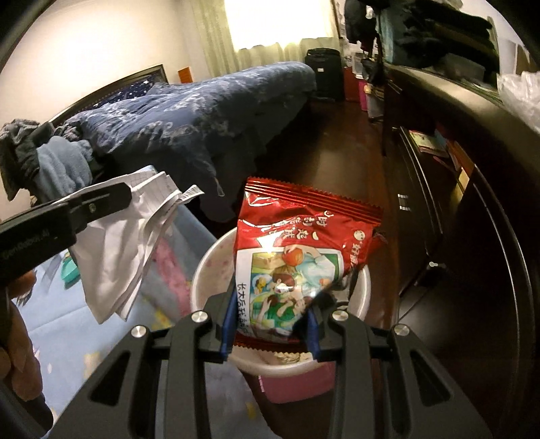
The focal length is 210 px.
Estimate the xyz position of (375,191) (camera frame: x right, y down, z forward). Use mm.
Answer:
(524, -166, 943)

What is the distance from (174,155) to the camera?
53.6 centimetres

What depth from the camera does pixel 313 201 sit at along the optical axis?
0.120m

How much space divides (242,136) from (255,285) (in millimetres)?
803

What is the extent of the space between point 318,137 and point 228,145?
103.9 cm

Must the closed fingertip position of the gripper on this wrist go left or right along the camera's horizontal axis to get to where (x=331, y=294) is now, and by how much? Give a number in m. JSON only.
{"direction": "right", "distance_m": 0.028}

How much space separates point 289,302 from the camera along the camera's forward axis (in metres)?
0.088

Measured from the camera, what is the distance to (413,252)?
458 millimetres

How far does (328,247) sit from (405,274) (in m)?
0.559

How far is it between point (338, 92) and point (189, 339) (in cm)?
281.4

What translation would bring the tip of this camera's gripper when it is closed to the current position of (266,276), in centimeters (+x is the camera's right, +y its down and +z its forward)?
(-0.3, -1.2, -3.2)

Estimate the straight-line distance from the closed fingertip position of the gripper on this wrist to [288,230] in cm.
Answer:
3.9

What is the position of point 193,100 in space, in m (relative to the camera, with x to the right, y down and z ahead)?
(-0.245, -0.397, 0.544)

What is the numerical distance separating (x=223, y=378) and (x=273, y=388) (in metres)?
0.184

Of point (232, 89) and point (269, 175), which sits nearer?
point (232, 89)

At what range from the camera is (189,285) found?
13.02 inches

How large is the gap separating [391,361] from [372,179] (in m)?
1.129

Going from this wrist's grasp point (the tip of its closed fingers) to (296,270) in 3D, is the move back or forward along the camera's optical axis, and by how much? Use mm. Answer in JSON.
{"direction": "back", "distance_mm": 33}

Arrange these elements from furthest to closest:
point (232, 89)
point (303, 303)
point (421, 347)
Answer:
point (232, 89) > point (303, 303) > point (421, 347)

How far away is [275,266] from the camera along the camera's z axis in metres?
0.100

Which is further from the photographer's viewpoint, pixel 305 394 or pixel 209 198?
pixel 209 198

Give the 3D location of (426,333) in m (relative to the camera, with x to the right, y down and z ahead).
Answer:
(0.296, 0.207, 0.271)

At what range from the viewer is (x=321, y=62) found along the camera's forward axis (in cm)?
189.0

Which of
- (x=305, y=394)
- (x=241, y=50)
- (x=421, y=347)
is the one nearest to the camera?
(x=421, y=347)

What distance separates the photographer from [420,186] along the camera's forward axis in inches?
17.21

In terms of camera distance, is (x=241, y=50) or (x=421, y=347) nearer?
(x=421, y=347)

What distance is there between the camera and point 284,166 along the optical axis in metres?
1.223
